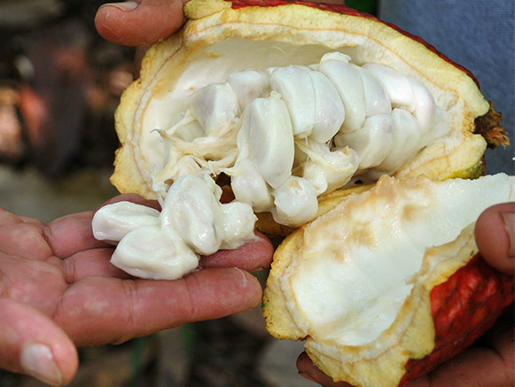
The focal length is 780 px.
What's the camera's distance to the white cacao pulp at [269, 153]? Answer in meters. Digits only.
0.263

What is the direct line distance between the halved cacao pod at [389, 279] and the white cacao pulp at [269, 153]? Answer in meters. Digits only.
0.059

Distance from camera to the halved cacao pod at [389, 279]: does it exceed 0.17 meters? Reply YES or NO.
YES

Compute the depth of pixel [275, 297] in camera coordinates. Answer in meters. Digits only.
0.267

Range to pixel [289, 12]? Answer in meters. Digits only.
0.287

